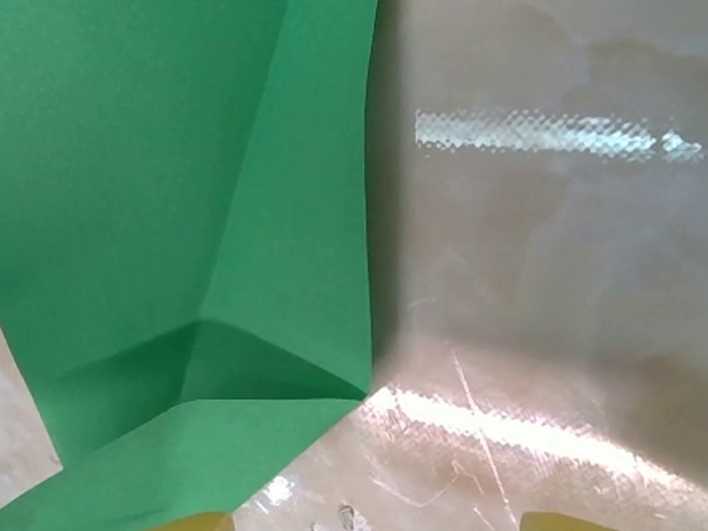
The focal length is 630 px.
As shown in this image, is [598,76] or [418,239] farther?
[418,239]

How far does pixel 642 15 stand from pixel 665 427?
63 millimetres

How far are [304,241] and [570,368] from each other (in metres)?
0.06

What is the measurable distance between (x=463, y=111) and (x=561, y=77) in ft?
0.06

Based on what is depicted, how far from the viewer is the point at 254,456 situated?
0.15 metres

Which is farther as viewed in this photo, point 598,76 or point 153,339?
point 153,339

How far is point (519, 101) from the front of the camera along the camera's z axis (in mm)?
102

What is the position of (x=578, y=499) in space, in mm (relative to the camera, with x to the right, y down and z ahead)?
(40, 42, 109)

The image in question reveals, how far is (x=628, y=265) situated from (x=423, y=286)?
0.119 ft

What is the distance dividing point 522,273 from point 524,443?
32 mm

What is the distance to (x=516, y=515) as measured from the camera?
11.6 cm

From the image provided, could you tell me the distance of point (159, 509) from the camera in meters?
0.17

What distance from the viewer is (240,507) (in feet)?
0.51

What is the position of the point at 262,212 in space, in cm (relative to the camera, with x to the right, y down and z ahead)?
(-1.9, -1.1, 13.4)

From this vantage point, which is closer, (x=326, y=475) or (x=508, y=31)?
(x=508, y=31)

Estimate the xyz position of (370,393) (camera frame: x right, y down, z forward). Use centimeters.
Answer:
(0.3, 2.6, 12.8)

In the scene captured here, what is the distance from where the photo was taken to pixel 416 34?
109 millimetres

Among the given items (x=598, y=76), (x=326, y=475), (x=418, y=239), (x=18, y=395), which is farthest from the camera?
(x=18, y=395)

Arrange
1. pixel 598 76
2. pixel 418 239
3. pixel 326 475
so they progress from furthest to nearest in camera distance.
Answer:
pixel 326 475, pixel 418 239, pixel 598 76

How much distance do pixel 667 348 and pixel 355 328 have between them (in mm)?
57

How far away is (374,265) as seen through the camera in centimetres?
12.2

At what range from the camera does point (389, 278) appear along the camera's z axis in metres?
0.12

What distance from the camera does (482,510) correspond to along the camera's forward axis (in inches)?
4.71
